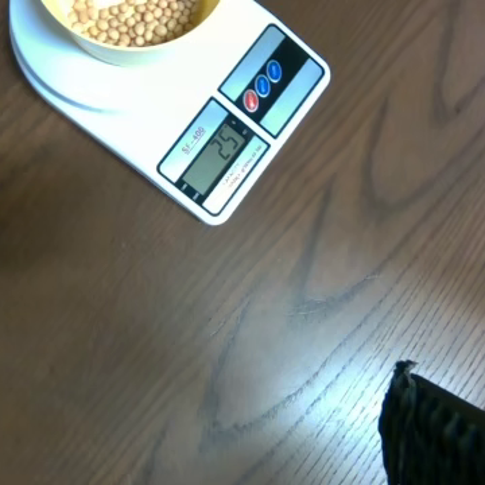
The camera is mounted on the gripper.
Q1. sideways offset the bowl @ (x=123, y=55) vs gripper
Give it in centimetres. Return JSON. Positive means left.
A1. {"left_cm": 3.3}

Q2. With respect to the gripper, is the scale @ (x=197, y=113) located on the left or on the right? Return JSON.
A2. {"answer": "right"}

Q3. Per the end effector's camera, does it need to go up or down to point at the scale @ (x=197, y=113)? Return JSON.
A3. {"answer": "up"}

